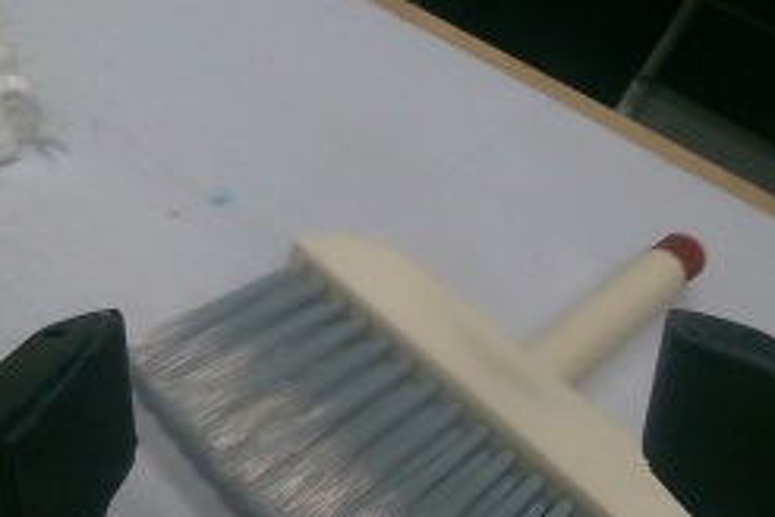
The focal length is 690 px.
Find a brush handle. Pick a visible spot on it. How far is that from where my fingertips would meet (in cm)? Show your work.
Where the fingertips would meet: at (390, 367), depth ~ 11.2 cm
Brush handle: at (593, 326), depth ~ 27.2 cm
Ahead = object depth - fingertip depth = 27.2 - 11.2 = 16.0 cm
Right of the fingertips ~ 9.4 cm
Down from the fingertips ~ -0.7 cm
Total distance = sqrt(ahead**2 + right**2 + down**2) = sqrt(16.0**2 + 9.4**2 + (-0.7)**2) = 18.6 cm
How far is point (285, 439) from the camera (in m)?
0.192
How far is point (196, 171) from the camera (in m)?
0.274
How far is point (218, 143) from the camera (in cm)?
29.3
